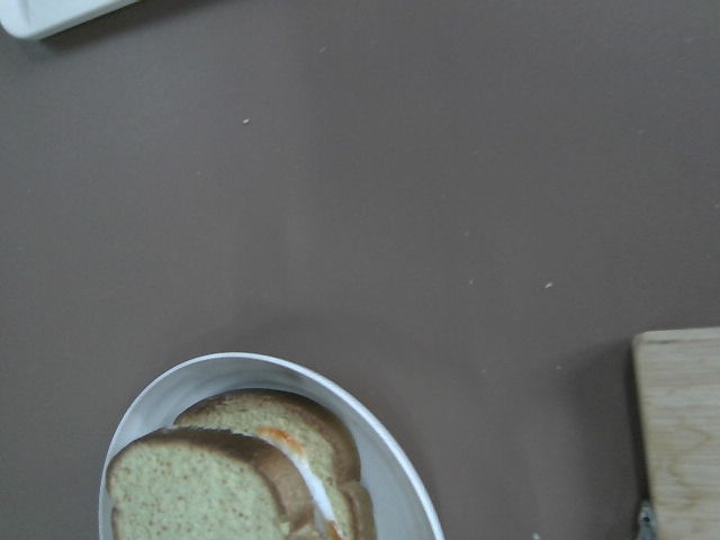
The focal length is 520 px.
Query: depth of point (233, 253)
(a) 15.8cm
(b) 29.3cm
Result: b
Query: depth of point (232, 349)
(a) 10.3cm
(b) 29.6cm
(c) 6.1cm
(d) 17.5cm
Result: b
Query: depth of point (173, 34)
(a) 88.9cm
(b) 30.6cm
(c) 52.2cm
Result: b
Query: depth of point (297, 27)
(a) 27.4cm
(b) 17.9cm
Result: a
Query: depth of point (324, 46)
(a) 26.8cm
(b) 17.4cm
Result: a
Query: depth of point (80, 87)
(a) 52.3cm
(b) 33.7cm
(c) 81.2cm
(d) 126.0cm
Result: b
